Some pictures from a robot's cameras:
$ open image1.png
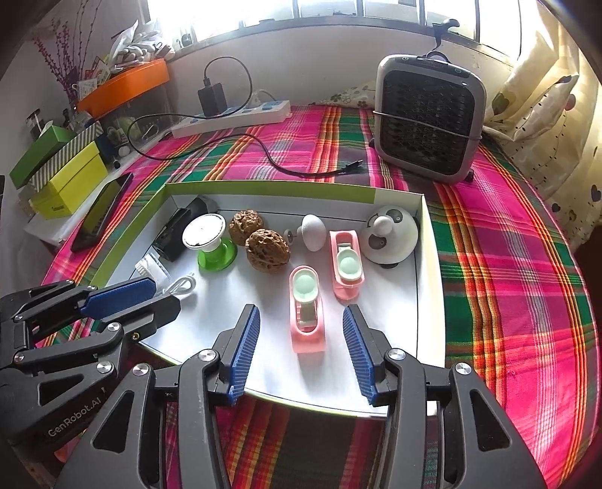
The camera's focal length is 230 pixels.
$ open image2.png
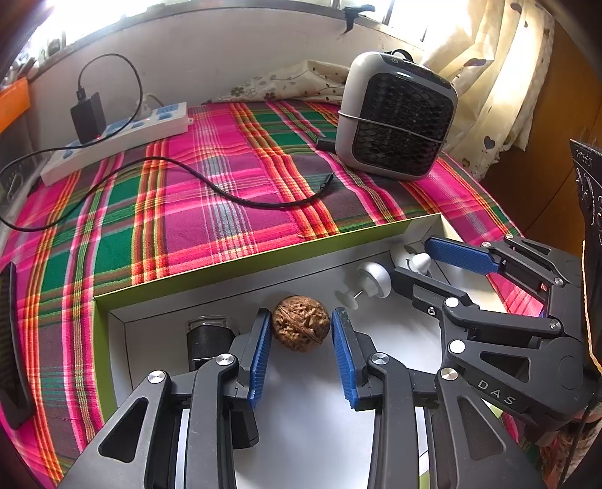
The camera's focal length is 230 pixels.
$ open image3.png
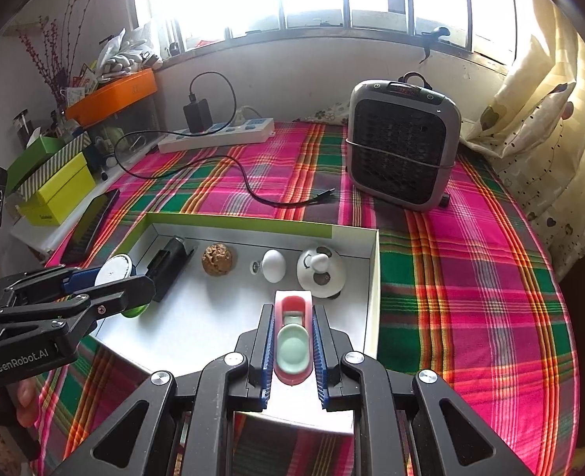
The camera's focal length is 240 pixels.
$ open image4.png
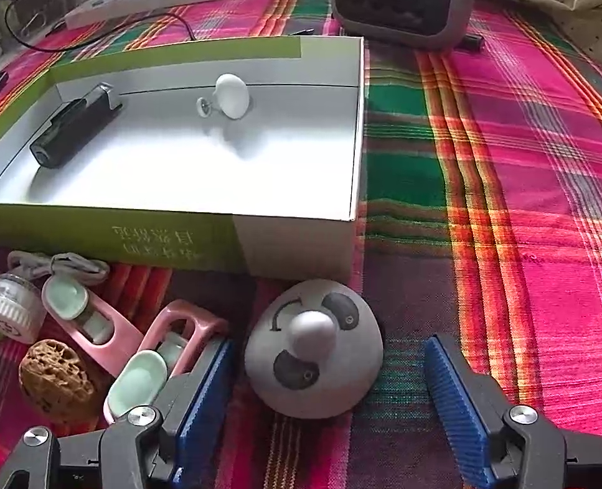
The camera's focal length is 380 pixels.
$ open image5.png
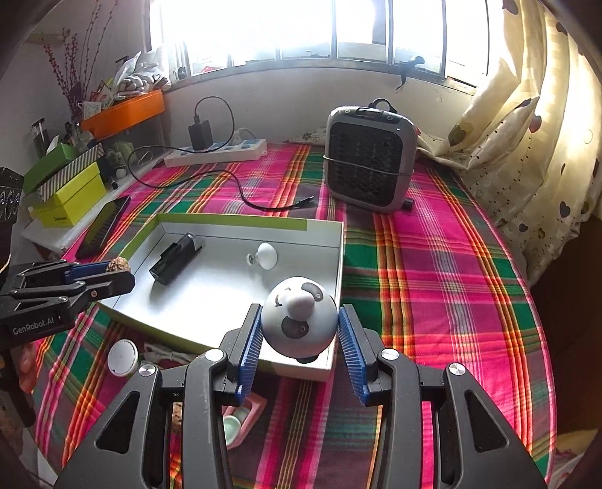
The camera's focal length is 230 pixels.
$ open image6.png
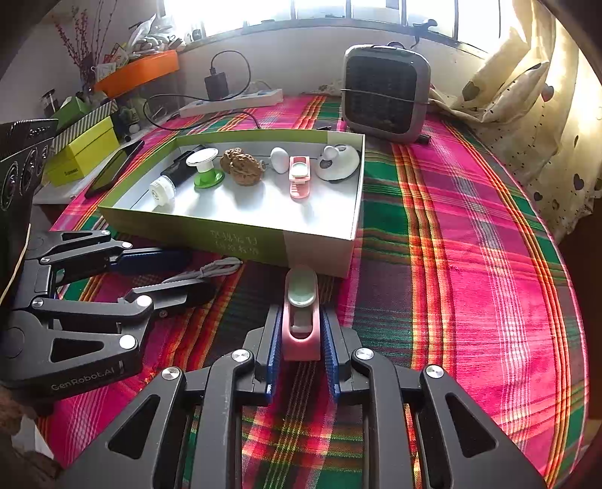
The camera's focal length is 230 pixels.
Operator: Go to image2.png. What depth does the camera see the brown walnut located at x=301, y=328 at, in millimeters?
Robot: About 106 mm.
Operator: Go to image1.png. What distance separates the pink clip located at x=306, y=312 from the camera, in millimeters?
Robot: Around 120 mm.
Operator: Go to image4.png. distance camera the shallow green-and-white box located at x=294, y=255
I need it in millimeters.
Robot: 127 mm.
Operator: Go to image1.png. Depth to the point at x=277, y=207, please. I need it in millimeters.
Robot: The camera is 195 mm from the point at x=277, y=207.
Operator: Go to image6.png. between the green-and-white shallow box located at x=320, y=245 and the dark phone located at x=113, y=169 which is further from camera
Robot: The dark phone is the farther one.
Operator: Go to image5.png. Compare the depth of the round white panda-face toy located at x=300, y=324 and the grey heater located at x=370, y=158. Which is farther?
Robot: The grey heater, it's more distant.
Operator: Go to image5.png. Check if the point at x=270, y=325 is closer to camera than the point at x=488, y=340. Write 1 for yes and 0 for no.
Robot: 1
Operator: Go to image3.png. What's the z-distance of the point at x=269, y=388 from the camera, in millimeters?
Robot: I'd say 71 mm.
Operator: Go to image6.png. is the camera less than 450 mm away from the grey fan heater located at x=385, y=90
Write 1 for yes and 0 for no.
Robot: 1
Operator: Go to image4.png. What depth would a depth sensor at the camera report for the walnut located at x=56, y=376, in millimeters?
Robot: Its depth is about 96 mm.
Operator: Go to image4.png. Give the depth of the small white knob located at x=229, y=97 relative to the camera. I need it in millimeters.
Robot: Around 199 mm.
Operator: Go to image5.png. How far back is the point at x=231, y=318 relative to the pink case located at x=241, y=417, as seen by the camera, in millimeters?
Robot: I'd say 75 mm.
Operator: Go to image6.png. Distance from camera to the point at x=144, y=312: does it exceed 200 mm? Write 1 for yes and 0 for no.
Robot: 0
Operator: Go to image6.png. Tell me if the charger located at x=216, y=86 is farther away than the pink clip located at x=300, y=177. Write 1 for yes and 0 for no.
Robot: 1
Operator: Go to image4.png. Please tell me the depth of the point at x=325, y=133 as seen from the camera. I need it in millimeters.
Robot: Maybe 194 mm.
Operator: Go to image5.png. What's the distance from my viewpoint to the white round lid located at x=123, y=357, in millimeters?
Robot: Approximately 131 mm.
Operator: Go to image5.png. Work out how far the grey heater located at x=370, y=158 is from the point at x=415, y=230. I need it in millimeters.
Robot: That's roughly 108 mm.
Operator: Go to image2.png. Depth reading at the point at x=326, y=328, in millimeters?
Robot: About 110 mm from the camera.
